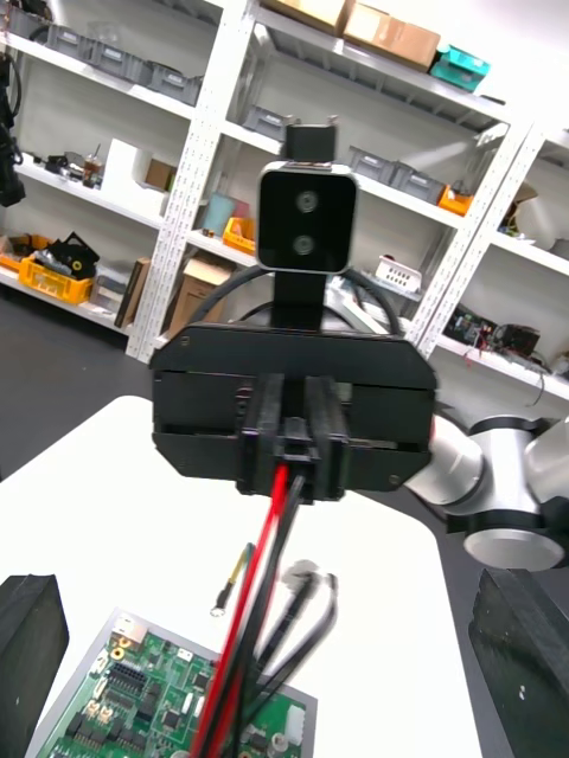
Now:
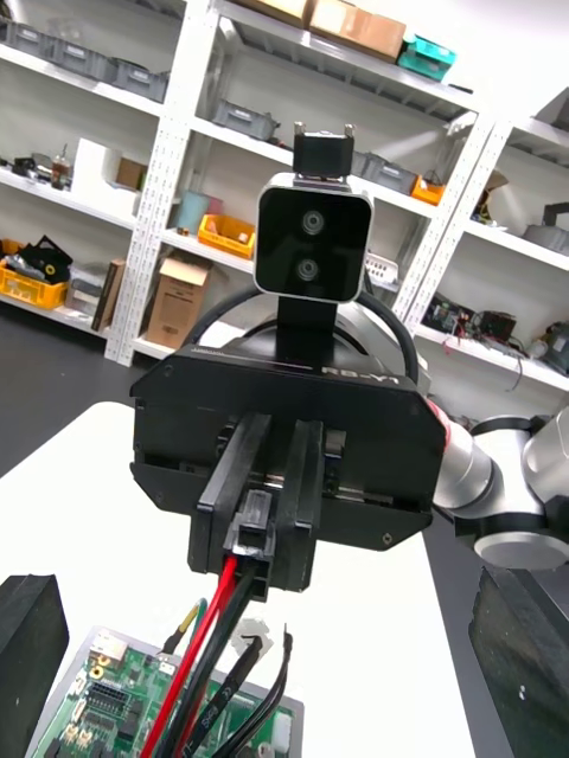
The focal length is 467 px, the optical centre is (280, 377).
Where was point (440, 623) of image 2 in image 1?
[453, 633]
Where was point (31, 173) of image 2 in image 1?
[63, 171]
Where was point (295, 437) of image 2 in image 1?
moved
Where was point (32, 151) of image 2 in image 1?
[66, 149]
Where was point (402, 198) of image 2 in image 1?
[429, 207]
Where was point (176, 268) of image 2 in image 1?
[199, 268]
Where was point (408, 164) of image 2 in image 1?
[436, 173]
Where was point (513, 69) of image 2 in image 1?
[548, 81]
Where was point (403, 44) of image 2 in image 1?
[436, 54]
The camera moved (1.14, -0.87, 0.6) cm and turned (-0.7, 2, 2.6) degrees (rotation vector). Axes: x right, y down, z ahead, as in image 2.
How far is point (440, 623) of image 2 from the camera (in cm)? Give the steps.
In image 1: (453, 633)
Lens distortion: small
With the camera's turn undone = (453, 633) rotated by (0.7, -2, -2.6) degrees = (445, 615)
Disparity in y = 615 - 623 = -8 px, too small to triangulate
Depth by eye ≈ 74.4 cm
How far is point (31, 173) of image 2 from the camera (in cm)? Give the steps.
In image 1: (63, 171)
Lens distortion: small
With the camera's turn undone = (63, 171) rotated by (0.7, -2, -2.6) degrees = (32, 171)
Disparity in y = 171 - 173 = -2 px, too small to triangulate
Depth by eye ≈ 256.1 cm
